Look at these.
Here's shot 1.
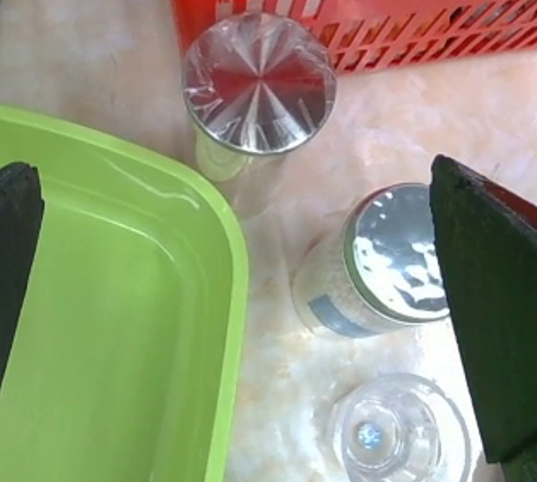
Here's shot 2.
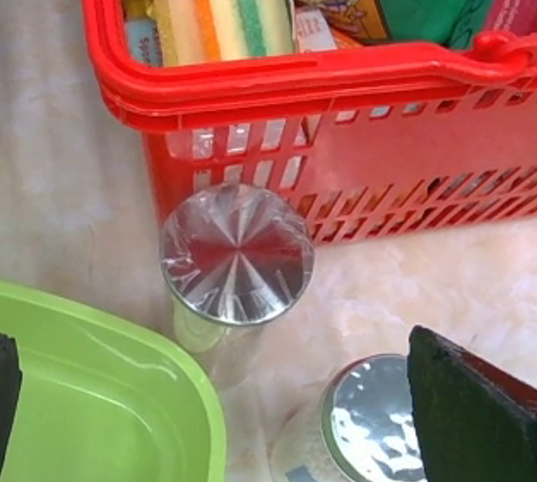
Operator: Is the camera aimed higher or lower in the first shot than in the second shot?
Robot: lower
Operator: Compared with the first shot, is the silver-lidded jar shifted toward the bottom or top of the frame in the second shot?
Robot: bottom
